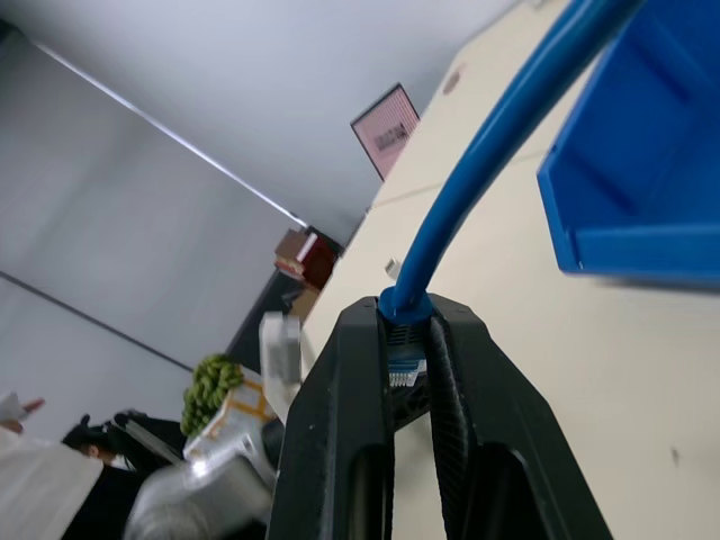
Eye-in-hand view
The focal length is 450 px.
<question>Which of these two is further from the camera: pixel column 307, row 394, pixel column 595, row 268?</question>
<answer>pixel column 595, row 268</answer>
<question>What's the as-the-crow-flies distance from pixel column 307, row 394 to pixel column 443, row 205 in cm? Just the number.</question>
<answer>3.5</answer>
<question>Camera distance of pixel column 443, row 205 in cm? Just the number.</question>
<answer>6.8</answer>
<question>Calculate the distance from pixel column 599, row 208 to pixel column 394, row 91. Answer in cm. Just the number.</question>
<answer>76.1</answer>
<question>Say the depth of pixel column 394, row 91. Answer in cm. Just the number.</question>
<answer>93.3</answer>
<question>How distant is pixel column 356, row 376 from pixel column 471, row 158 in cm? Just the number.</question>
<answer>3.6</answer>
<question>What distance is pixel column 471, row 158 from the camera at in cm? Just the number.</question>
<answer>6.4</answer>
